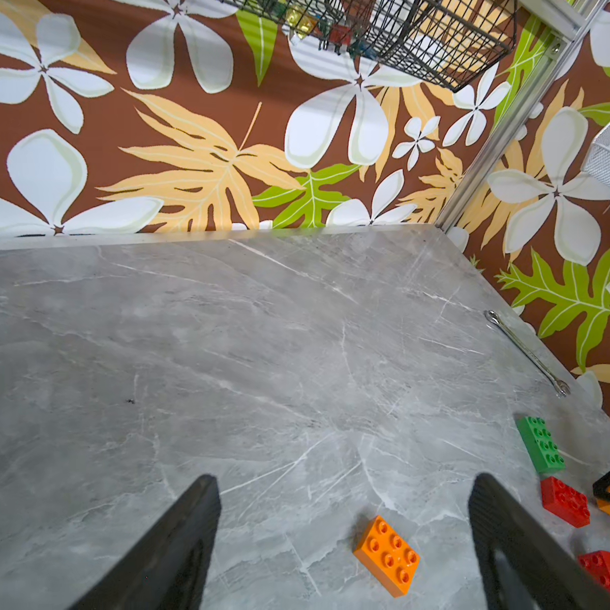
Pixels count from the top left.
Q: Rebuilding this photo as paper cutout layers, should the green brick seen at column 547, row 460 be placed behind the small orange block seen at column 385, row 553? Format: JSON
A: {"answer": "yes"}
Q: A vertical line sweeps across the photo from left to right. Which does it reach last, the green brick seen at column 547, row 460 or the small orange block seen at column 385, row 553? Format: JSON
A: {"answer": "the green brick"}
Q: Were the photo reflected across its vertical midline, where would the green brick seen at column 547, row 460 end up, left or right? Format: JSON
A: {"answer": "left"}
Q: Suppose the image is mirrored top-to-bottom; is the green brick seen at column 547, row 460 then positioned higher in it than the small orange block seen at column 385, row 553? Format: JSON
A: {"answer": "no"}
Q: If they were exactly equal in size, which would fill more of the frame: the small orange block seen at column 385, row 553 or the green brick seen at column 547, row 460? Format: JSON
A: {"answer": "the small orange block"}
